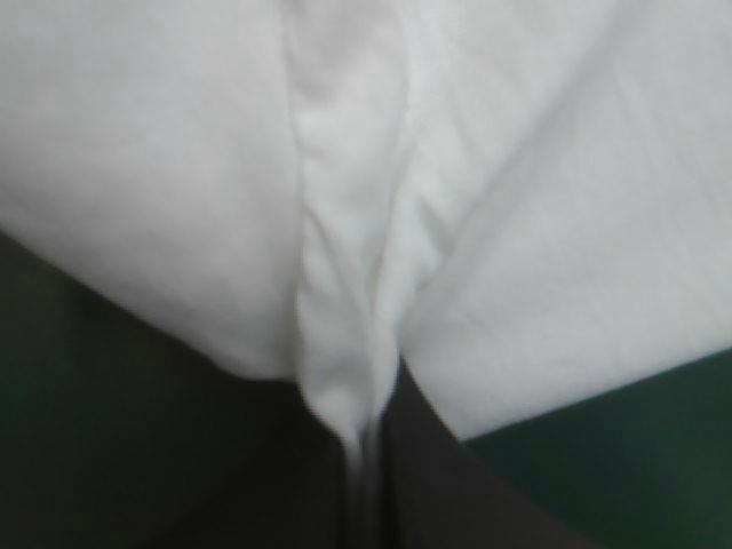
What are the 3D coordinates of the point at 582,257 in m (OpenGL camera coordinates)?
(0.042, -0.002, -0.108)

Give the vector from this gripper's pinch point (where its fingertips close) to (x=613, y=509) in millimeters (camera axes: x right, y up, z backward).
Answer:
(53, -26, -4)

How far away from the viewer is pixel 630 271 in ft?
0.363

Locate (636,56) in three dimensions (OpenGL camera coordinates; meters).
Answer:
(0.047, 0.033, -0.098)

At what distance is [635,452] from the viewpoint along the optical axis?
12.2cm

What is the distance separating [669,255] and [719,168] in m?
0.018

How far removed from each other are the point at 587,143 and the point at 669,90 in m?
0.017

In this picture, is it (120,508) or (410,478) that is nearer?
(410,478)

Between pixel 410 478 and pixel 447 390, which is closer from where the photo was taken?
pixel 410 478

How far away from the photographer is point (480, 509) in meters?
0.066

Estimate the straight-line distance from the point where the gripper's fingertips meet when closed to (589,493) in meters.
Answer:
0.052

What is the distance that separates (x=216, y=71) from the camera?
0.091 m

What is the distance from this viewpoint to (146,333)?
102 millimetres

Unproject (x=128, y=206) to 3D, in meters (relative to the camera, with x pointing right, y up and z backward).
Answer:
(-0.038, 0.007, -0.094)

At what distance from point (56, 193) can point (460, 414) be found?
3.30 inches

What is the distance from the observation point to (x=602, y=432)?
120 millimetres

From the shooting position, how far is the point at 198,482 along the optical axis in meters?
0.107

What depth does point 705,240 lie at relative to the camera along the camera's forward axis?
0.111m

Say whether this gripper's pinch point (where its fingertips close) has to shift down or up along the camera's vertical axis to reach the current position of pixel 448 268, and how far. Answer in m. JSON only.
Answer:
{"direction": "up", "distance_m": 0.027}

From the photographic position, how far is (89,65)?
0.291ft

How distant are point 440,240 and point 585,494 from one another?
2.65 inches

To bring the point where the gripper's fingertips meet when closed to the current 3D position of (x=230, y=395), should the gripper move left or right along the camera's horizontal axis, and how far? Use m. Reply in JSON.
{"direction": "left", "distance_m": 0.026}

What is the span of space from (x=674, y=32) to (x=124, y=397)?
0.376ft
